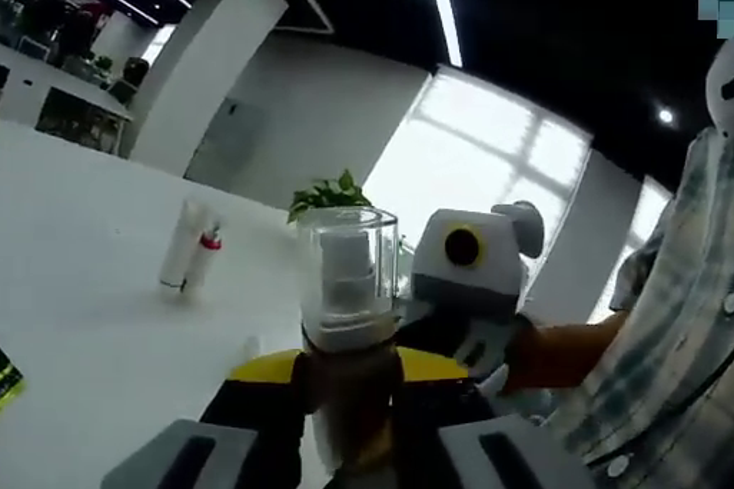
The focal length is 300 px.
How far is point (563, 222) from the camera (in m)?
2.111
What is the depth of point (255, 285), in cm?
70.4
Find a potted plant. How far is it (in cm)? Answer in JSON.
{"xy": [328, 196], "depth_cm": 123.9}
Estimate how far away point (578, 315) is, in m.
1.913
